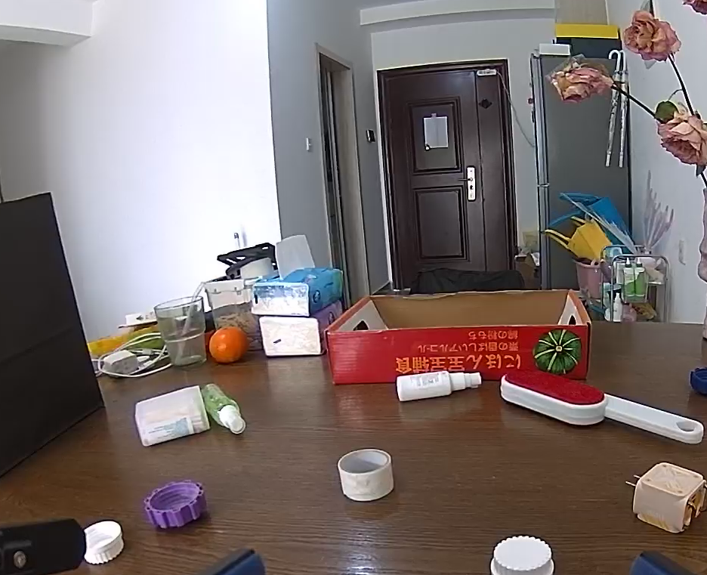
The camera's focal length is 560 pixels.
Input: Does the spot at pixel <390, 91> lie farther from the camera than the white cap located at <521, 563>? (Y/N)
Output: Y
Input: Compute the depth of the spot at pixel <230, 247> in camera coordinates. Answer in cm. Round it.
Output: 329 cm
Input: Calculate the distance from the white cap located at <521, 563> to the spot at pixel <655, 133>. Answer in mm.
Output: 2542 mm
